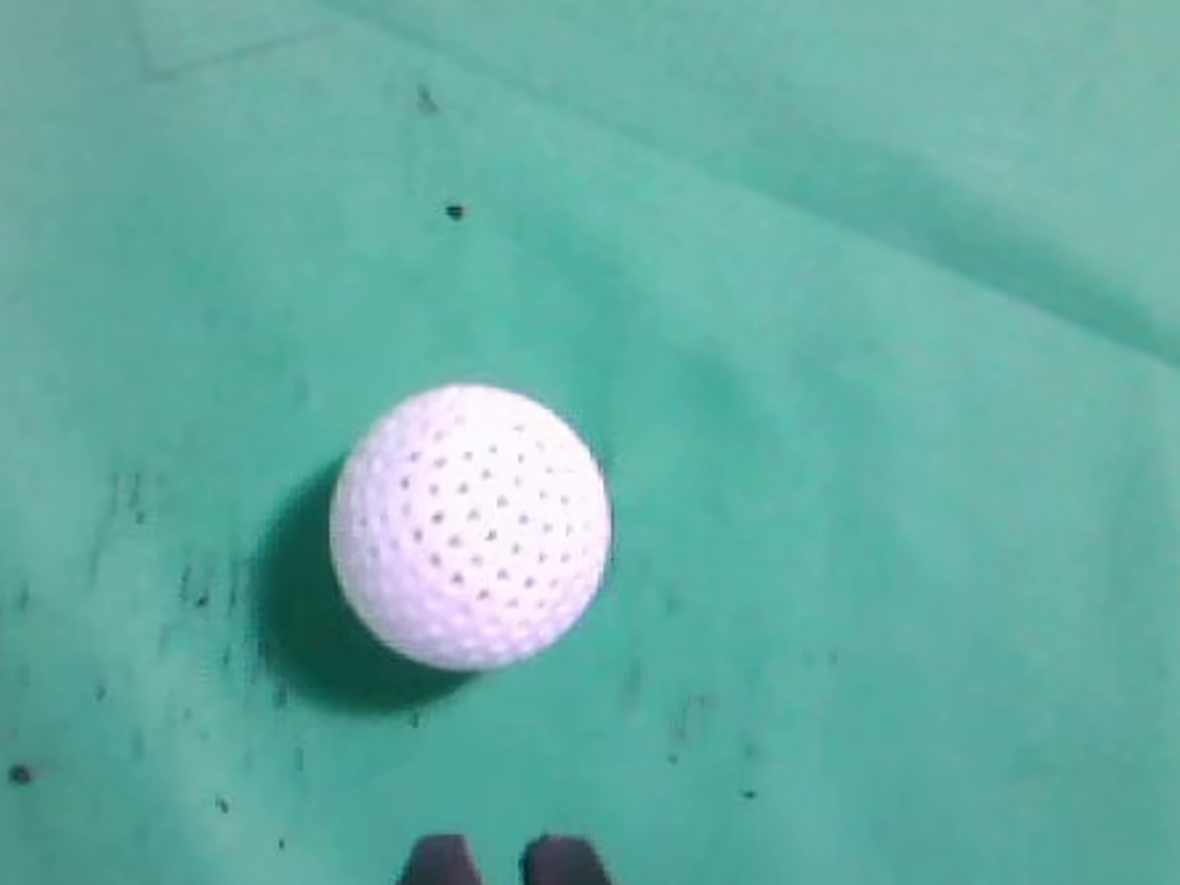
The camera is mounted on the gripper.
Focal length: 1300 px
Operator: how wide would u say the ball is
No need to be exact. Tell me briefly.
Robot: The width across the ball works out to 4cm.
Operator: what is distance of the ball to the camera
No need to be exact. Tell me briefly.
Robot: Judging by eye, the ball is 18cm from the camera.
